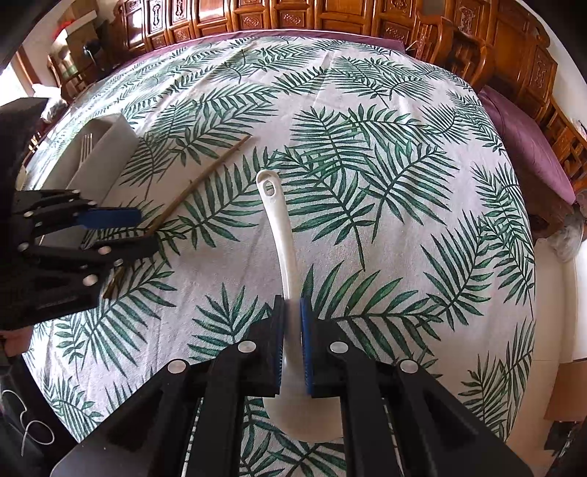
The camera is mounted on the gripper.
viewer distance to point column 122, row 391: 11.7 centimetres
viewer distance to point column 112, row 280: 15.1 centimetres
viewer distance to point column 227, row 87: 25.2 centimetres
